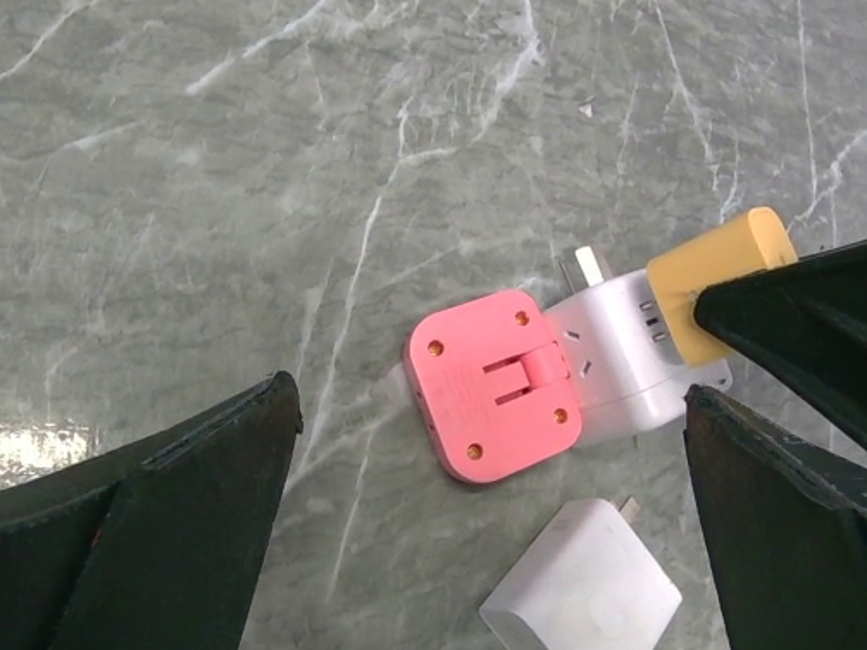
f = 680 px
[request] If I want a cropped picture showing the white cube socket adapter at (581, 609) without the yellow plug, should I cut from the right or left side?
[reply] right
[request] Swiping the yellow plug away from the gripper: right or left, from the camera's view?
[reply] right
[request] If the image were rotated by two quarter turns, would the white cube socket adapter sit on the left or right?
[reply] left
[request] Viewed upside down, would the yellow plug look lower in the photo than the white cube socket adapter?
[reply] yes
